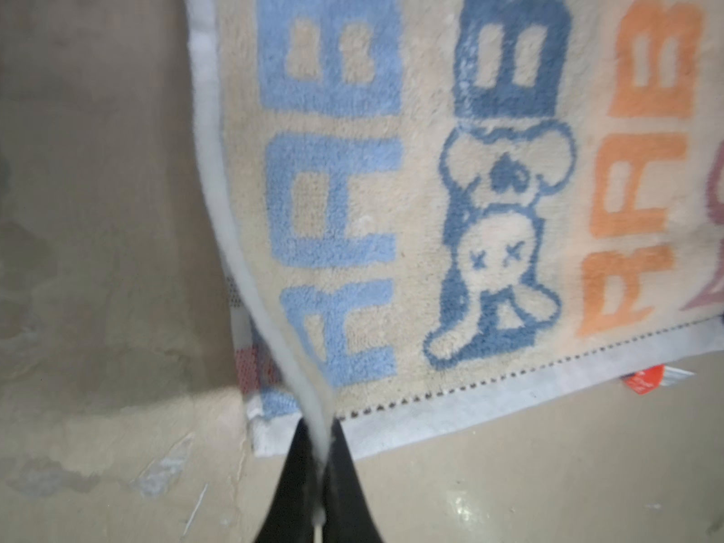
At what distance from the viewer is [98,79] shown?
0.074 meters

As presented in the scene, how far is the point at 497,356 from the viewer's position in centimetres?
12.9

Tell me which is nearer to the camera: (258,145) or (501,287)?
(258,145)

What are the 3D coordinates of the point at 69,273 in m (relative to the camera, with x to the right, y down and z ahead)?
(-0.089, 0.001, 0.082)

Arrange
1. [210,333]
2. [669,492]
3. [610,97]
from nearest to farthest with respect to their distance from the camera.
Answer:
[210,333], [610,97], [669,492]

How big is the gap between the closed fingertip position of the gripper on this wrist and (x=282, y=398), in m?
0.017

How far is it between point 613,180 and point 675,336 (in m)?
0.088

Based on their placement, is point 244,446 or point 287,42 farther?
point 244,446

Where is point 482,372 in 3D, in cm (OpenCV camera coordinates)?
(4.6, 3.7, 12.8)

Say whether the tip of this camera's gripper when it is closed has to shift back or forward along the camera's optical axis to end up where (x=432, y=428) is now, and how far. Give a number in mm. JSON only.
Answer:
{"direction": "forward", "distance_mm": 32}

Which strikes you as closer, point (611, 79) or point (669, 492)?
point (611, 79)

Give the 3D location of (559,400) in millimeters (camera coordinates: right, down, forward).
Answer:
(96, 59, 166)

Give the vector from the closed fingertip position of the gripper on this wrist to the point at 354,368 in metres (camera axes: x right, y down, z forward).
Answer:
(0.010, -0.017, 0.012)

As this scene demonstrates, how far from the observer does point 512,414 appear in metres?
0.158

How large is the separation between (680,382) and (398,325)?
187mm

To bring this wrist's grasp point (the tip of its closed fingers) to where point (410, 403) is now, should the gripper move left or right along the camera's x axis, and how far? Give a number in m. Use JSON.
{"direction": "right", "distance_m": 0.031}

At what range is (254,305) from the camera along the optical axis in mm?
90

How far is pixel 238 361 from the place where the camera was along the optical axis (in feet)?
0.322

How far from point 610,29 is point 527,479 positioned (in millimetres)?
188

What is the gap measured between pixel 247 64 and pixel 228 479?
136 millimetres

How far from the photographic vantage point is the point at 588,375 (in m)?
0.152

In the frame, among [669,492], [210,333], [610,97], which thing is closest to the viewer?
[210,333]

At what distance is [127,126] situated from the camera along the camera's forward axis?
79 millimetres

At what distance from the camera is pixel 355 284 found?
0.333 ft

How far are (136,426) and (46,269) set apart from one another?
57 mm

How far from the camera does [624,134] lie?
0.128 metres

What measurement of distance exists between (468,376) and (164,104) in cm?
13.7
